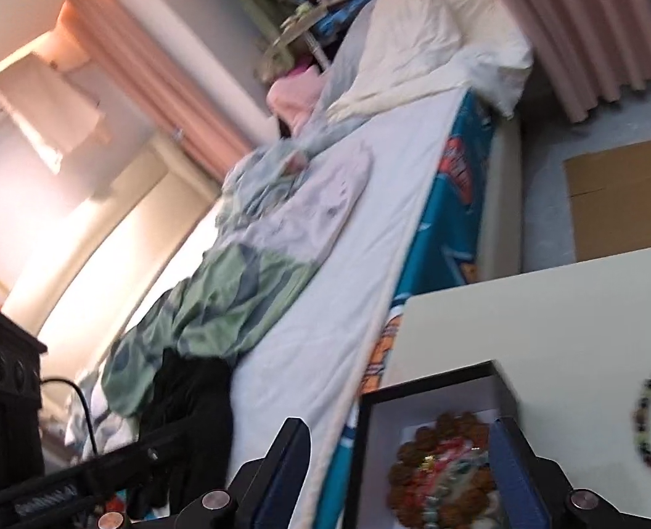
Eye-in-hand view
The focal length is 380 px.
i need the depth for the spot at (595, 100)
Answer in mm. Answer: Close to 1136 millimetres.
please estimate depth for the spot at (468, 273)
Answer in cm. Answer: Around 53.6 centimetres.
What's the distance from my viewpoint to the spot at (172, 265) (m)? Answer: That's 2.031 metres.
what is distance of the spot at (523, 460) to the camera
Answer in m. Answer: The camera is 0.076 metres from the spot at (523, 460).
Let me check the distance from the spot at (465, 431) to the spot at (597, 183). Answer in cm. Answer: Best guess: 110.1 centimetres.
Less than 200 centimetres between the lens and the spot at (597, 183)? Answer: Yes
